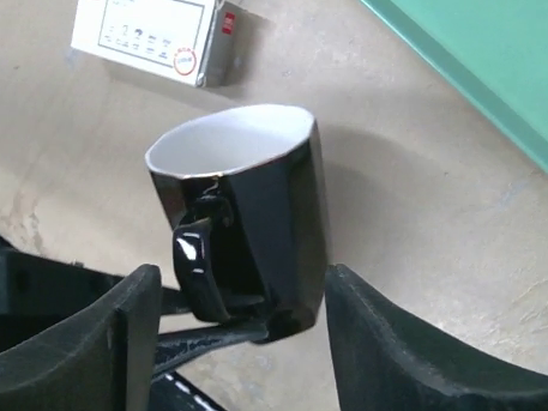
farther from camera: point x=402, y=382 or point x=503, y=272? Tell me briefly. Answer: Ranking point x=402, y=382 and point x=503, y=272 by depth, the farther comes out as point x=503, y=272.
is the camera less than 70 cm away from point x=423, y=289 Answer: yes
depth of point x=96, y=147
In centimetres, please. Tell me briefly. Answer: The camera sees point x=96, y=147 at a depth of 40.7 cm.
